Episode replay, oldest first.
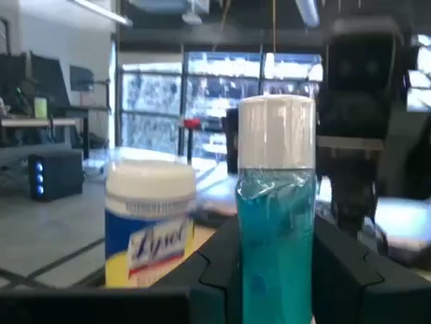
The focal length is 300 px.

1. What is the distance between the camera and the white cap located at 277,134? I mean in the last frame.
Depth: 8.3 cm.
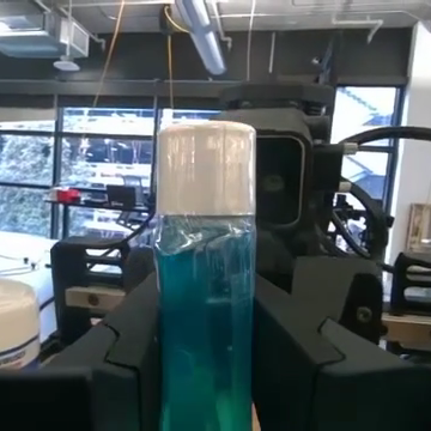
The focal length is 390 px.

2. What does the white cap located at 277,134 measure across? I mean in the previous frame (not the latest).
I'd estimate 2.2 cm.
